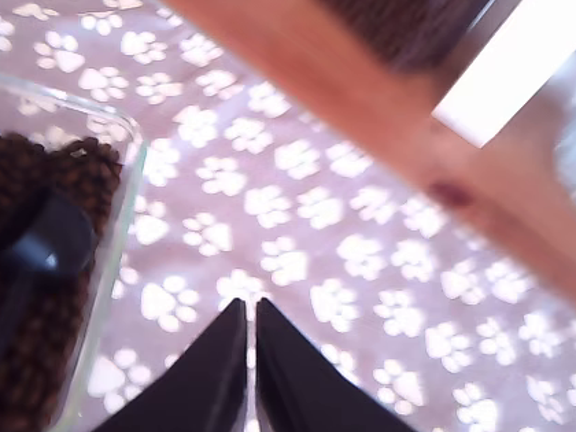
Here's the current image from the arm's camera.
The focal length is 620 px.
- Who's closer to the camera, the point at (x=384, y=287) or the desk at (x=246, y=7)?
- The point at (x=384, y=287).
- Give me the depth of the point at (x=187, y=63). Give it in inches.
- ~18.0 in.
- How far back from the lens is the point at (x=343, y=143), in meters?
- ~0.475 m.
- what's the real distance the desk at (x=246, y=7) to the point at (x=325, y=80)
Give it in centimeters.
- ~9.6 cm.
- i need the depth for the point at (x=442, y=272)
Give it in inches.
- ~17.4 in.
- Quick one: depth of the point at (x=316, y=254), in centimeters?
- ~40.7 cm.
